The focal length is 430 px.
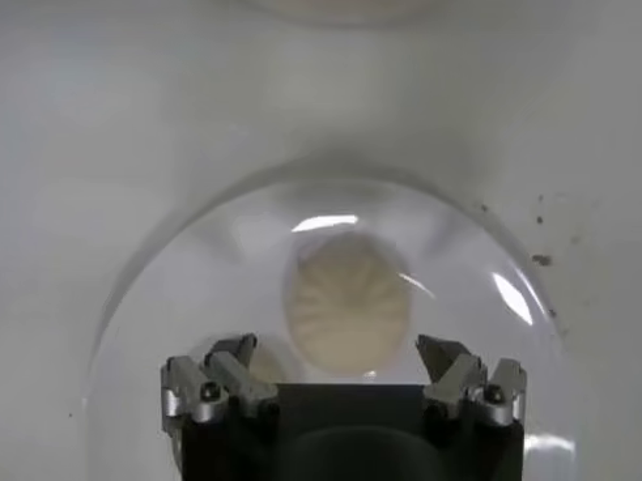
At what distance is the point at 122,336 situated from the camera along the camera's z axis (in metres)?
0.259

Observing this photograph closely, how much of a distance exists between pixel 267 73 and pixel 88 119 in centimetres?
12.6

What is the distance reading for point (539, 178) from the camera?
312 mm

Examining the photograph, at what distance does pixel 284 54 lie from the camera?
30.2 cm

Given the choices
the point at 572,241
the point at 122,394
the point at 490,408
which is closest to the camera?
the point at 490,408

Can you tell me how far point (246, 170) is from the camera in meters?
0.293

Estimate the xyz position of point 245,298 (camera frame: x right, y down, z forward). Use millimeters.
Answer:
(-49, 37, 275)

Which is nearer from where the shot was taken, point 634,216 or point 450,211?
point 450,211

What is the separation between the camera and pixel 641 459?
29.9 centimetres

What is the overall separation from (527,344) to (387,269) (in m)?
0.108

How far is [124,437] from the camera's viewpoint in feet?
0.870

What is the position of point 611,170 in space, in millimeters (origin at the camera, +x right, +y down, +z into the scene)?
(216, -52, 318)

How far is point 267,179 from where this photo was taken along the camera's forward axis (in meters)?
0.293

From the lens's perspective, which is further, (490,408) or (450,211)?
(450,211)

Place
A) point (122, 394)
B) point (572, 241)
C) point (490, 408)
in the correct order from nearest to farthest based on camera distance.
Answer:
point (490, 408) < point (122, 394) < point (572, 241)

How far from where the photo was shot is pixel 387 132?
30.4 centimetres

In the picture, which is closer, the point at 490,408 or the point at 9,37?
the point at 490,408

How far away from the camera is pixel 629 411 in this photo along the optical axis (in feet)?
0.991

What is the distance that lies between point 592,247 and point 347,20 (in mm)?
243

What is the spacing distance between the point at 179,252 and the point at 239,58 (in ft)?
0.472

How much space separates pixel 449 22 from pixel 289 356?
265 millimetres

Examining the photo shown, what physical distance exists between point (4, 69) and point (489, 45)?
13.48 inches

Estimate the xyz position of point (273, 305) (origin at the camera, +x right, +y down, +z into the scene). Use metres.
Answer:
(-0.031, 0.042, 0.279)
